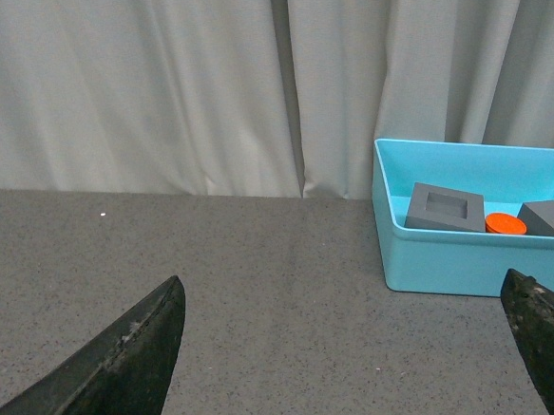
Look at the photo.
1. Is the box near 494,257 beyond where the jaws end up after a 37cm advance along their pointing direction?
nope
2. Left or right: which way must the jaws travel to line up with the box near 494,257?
right
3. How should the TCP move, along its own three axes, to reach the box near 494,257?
right: 20.3cm; down: 18.2cm; forward: 25.9cm
